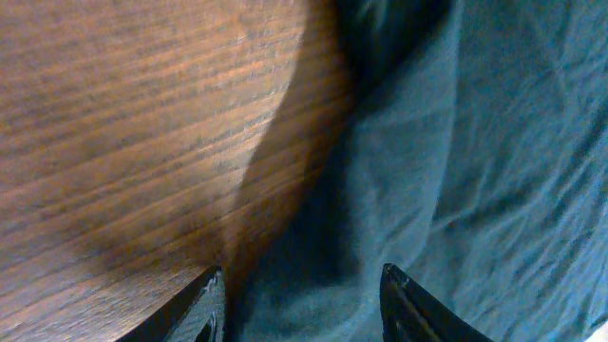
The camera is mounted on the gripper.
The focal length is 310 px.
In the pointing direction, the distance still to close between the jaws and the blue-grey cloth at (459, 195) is seven centimetres.
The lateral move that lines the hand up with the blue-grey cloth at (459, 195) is eight centimetres right.
